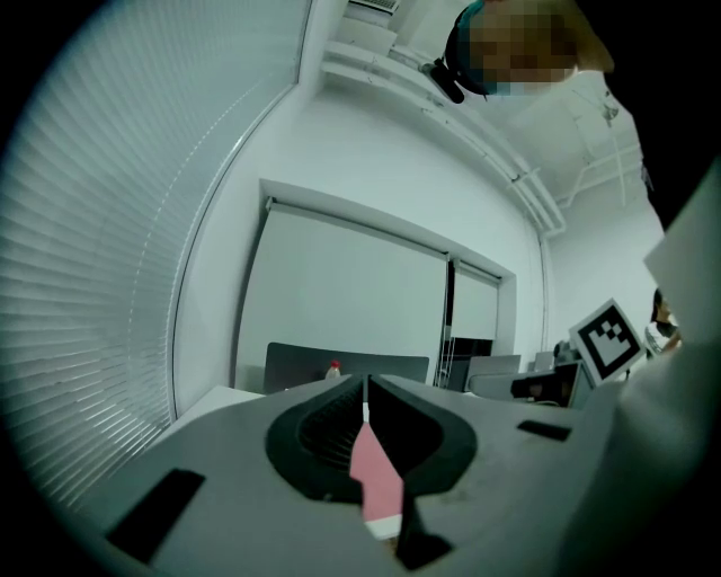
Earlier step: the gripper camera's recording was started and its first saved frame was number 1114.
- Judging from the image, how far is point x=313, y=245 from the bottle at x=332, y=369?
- Estimated: 650 mm.
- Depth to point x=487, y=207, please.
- It's 1283 mm away.
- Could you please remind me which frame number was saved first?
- The first saved frame was number 1114.
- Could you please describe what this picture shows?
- A wide-angle view from a gripper shows a white room with blinds on the left, covered windows, pipes along the ceiling, and a person with a blurred face leaning in at the top right.
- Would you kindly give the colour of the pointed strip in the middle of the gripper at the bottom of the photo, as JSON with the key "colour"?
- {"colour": "pink"}
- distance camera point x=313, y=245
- 915 mm from the camera.
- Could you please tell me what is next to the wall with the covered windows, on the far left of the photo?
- A large set of slatted blinds is next to that wall.
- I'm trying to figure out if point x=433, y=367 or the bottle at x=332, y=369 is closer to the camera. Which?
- It's the bottle at x=332, y=369.
